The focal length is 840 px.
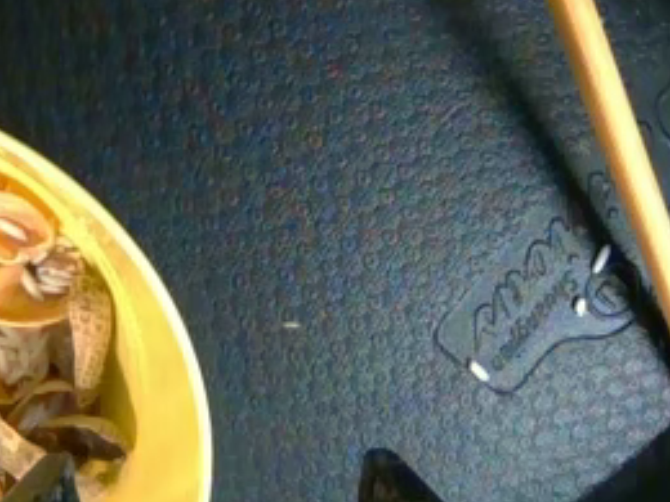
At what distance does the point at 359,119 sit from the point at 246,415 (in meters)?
0.069

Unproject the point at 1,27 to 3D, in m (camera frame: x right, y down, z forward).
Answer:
(-0.063, -0.042, 0.149)

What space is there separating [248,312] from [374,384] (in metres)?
0.034

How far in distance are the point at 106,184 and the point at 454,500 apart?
111mm

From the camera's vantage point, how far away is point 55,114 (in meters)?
0.156

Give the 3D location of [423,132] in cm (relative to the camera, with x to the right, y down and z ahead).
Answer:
(1.8, -2.5, 18.0)

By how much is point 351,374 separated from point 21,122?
0.089m

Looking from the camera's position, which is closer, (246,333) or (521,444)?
(246,333)

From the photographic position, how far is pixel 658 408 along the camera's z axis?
0.709ft

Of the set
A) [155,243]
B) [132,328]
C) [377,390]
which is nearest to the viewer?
[132,328]

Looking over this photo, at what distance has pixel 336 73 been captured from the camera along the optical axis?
17.1cm

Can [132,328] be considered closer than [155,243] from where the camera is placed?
Yes

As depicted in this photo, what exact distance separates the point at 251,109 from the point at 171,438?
67mm

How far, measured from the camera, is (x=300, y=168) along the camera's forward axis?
6.84 inches

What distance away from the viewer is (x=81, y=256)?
0.497ft

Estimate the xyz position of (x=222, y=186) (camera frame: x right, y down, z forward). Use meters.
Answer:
(-0.023, -0.013, 0.170)

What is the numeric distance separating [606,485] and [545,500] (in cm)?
1.6

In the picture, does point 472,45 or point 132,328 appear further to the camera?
point 472,45

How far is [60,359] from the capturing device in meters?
0.153

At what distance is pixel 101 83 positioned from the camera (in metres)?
0.157

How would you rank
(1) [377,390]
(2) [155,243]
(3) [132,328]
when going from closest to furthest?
(3) [132,328]
(2) [155,243]
(1) [377,390]

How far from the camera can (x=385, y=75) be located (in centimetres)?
17.4

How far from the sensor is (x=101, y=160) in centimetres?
16.1
